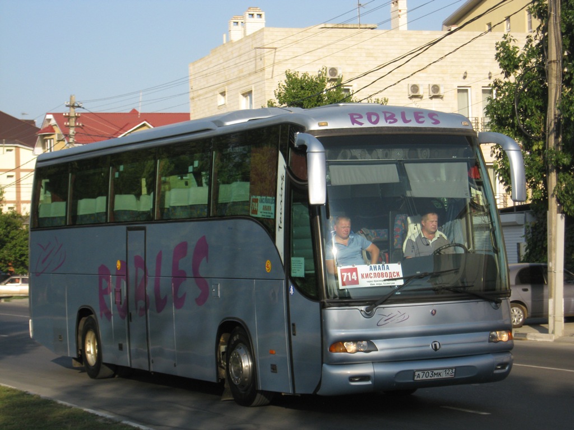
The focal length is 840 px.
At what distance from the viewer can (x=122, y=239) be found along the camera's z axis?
40.9 ft

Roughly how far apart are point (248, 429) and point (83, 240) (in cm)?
608

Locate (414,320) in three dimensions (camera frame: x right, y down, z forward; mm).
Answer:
(1258, 1043, 8273)

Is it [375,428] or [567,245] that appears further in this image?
[567,245]

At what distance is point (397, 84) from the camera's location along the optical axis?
4291 centimetres

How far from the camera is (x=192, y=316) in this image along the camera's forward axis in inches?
424

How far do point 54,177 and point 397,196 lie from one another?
26.9 feet

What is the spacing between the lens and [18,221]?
2309 inches

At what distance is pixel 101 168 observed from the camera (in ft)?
43.9

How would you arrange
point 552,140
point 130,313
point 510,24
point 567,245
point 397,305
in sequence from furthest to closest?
point 510,24 > point 567,245 > point 552,140 > point 130,313 > point 397,305

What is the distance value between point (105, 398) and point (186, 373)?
1287mm

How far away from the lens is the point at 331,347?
26.7 feet

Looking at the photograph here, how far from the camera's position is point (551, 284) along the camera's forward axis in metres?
18.0

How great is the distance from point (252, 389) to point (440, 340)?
2.42m

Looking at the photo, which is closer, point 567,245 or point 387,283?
point 387,283

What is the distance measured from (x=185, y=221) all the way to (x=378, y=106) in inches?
122

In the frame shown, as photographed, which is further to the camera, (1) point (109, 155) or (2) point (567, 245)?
(2) point (567, 245)

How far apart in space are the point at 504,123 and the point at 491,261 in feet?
38.4

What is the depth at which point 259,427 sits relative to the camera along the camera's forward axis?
864 centimetres

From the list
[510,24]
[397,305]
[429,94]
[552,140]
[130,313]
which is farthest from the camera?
[510,24]

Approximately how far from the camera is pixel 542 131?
63.6 ft

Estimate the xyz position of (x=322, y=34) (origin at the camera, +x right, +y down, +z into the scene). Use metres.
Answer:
(1.75, -9.03, 41.88)

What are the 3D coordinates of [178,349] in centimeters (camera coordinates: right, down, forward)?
(-144, 178, 1111)
